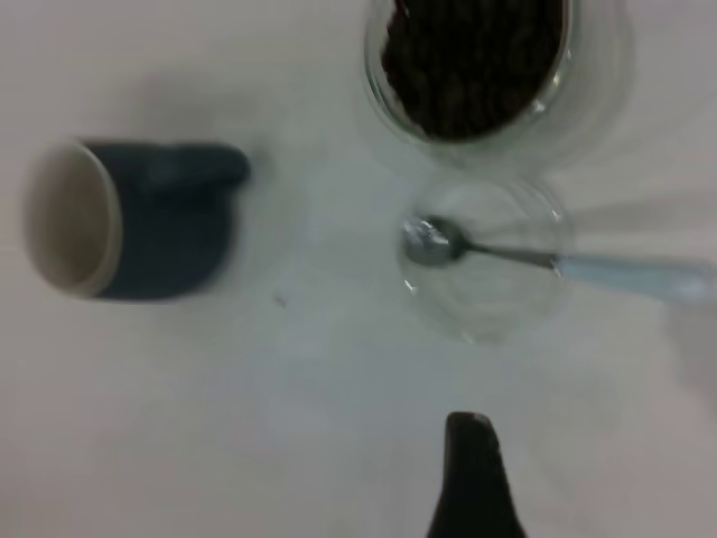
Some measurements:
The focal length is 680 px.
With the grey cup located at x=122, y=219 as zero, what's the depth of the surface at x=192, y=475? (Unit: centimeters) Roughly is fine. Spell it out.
Twelve centimetres.

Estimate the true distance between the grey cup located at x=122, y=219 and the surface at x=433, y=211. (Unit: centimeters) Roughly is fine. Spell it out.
Sixteen centimetres.

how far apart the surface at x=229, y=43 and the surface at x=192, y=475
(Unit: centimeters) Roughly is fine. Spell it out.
Twenty-eight centimetres.

